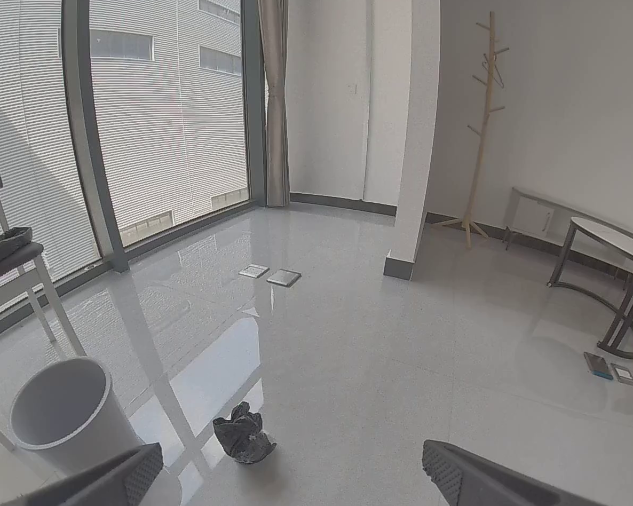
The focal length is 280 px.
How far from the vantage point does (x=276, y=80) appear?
7.213 ft

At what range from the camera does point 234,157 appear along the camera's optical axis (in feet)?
7.67

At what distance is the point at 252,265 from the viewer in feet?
4.63

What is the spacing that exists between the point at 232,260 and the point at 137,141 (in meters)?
0.98

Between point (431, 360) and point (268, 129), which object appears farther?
point (268, 129)

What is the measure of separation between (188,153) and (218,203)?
50.4 centimetres

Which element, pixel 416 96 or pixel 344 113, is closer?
pixel 416 96

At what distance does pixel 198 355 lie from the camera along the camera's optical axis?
0.78m

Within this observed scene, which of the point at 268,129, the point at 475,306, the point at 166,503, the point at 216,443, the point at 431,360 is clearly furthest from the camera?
the point at 268,129

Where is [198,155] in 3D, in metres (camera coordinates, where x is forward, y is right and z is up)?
(1.968, -0.866, 0.763)

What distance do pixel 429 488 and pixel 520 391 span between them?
0.48 meters

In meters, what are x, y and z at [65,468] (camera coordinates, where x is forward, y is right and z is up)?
(0.262, -0.436, -0.352)

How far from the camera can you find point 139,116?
1444 mm

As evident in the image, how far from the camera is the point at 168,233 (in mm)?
1713

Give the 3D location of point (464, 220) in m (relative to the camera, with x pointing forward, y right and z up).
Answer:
(2.161, 1.208, 0.296)

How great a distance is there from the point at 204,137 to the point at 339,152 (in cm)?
116.8

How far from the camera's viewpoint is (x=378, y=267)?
1.44m

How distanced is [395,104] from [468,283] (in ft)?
5.32

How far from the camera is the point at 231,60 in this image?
2.08m

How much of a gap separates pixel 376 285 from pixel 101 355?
116.4cm

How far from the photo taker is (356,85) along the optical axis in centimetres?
224.5

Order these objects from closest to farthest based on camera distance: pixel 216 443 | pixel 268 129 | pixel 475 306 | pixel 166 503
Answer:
pixel 166 503, pixel 216 443, pixel 475 306, pixel 268 129

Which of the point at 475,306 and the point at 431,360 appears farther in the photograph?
the point at 475,306
